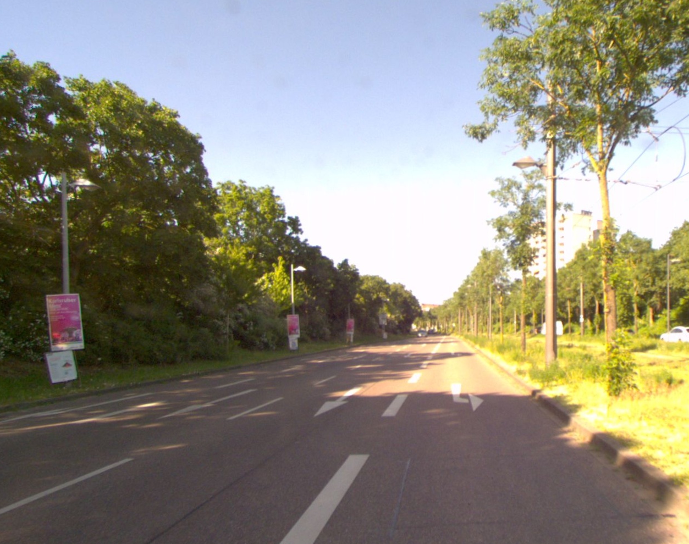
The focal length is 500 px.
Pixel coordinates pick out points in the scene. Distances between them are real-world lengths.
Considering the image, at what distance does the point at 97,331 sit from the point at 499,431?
56.8 ft

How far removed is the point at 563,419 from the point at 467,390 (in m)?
5.49

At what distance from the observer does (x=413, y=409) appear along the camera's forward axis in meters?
10.3

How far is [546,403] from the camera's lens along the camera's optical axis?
9.26 m

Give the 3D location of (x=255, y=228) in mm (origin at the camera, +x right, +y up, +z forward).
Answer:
(-7863, 3947, 52313)

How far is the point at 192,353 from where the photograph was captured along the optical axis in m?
26.0

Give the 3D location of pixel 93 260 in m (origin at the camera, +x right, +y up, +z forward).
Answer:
(-9.72, 0.27, 23.00)

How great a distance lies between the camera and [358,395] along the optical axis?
517 inches

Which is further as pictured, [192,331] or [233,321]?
[233,321]

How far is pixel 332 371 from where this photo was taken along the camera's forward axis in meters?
21.5

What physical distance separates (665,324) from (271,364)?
49620 millimetres

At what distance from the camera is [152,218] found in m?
23.8

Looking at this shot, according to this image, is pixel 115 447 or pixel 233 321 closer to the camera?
pixel 115 447

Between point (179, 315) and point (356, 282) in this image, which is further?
point (356, 282)

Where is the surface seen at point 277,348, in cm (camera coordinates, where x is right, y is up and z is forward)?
(-447, -576, 3821)

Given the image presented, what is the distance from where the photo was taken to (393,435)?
26.0 ft

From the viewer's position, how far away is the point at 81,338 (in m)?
16.2

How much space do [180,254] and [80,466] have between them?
1457cm

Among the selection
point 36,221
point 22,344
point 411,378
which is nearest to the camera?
point 411,378

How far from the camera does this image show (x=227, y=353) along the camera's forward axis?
92.4 feet

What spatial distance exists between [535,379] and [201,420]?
24.2 feet

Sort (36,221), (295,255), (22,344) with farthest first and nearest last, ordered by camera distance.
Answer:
(295,255) → (36,221) → (22,344)

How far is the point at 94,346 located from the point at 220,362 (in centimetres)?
709
